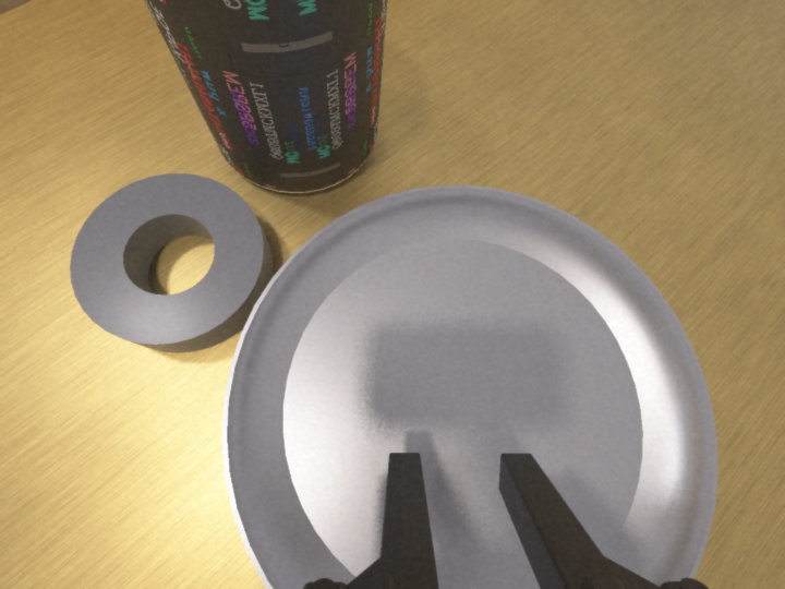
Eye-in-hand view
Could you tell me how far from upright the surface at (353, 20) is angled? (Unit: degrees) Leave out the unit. 0
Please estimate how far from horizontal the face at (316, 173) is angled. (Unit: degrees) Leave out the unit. 90
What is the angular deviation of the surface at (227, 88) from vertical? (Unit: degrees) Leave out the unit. 0
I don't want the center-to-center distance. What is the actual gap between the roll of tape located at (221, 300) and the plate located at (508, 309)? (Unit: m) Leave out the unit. 0.004
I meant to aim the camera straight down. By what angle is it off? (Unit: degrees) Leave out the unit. 18
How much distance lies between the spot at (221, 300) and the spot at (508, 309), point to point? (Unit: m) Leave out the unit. 0.112
